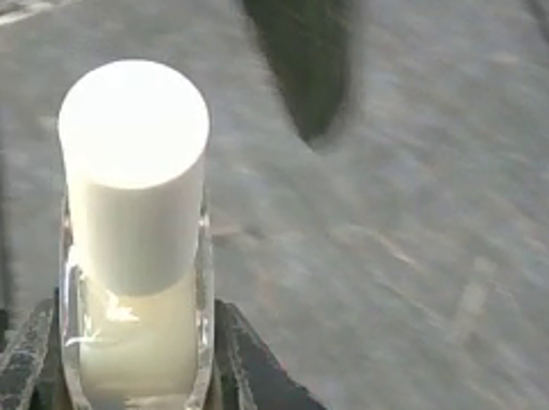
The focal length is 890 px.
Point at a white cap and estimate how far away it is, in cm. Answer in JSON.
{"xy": [130, 119], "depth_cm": 9.3}
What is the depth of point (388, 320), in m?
0.597
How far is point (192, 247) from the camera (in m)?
0.111
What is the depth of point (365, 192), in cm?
65.2
